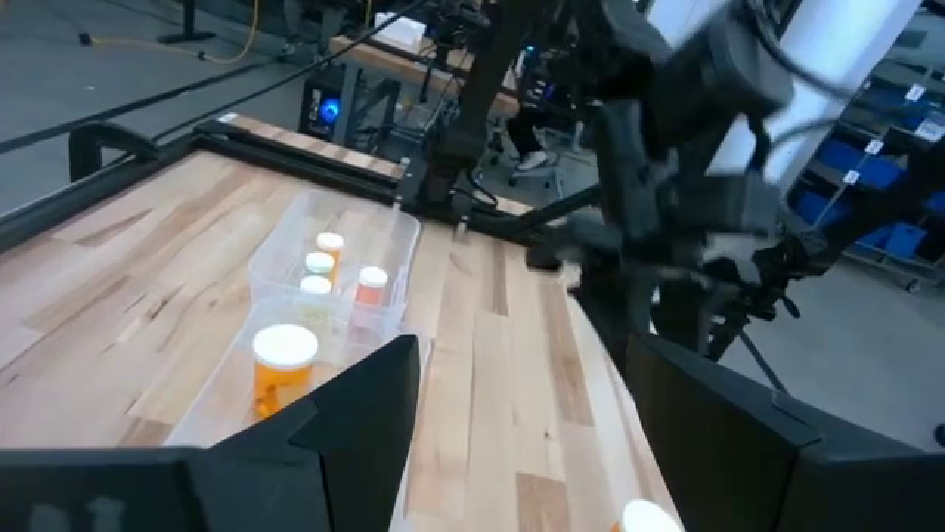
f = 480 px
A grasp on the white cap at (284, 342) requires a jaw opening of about 2 inches.
